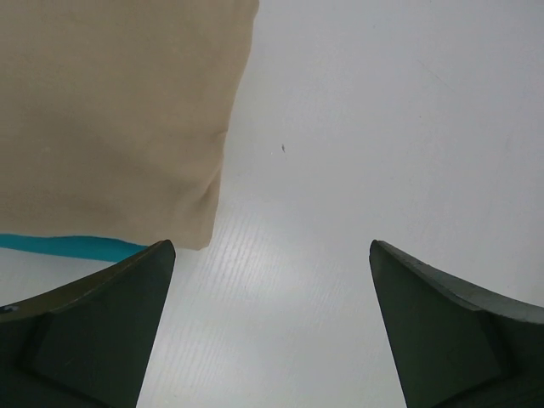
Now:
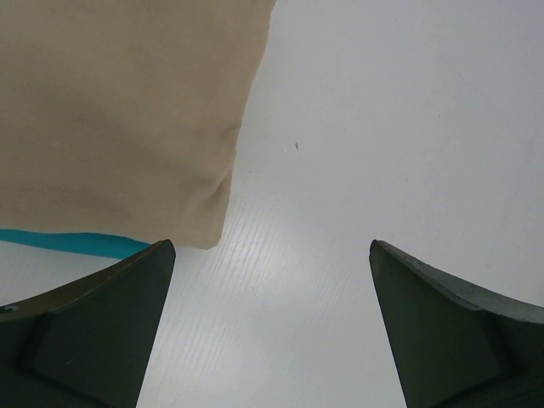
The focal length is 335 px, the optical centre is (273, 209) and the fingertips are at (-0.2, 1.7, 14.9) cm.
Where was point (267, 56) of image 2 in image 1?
[251, 62]
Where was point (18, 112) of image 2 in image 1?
[10, 120]
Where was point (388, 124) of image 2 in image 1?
[372, 125]
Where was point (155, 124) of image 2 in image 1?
[144, 129]
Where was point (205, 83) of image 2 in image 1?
[191, 88]
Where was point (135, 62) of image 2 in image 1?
[123, 69]
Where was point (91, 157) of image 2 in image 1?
[82, 162]
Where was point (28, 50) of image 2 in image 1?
[20, 60]
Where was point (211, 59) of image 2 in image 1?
[197, 64]
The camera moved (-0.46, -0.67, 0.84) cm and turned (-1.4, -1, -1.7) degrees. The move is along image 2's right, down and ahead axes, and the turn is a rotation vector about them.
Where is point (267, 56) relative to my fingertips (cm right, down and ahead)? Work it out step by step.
Same point in image 1: (251, 62)
Lens distortion: small
Corrected for the turn = (251, 62) rotated by (1.4, 1, 1.7) degrees = (261, 52)
Shift in x = 261 - 267 = -6 px, too small to triangulate
Depth by eye ≈ 28.7 cm
Right of the camera = (x - centre x) * depth / focal length = (267 - 273) * 28.7 / 335 = -0.5 cm
Down from the camera = (y - centre y) * depth / focal length = (56 - 209) * 28.7 / 335 = -13.1 cm
From the fingertips = (right, down, depth) - fingertips = (-0.5, -13.1, 28.7) - (-0.2, 1.7, 14.9) = (-0.3, -14.8, 13.8) cm
Would closing now pinch that exact spot? no
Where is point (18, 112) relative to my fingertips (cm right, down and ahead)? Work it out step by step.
Same point in image 1: (10, 120)
Lens distortion: small
Corrected for the turn = (10, 120) rotated by (1.4, 1, 1.7) degrees = (20, 105)
Shift in y = 105 - 112 = -7 px, too small to triangulate
Depth by eye ≈ 18.4 cm
Right of the camera ≈ -14.3 cm
Down from the camera ≈ -5.4 cm
From the fingertips = (right, down, depth) - fingertips = (-14.3, -5.4, 18.4) - (-0.2, 1.7, 14.9) = (-14.1, -7.1, 3.5) cm
Would closing now pinch that exact spot? no
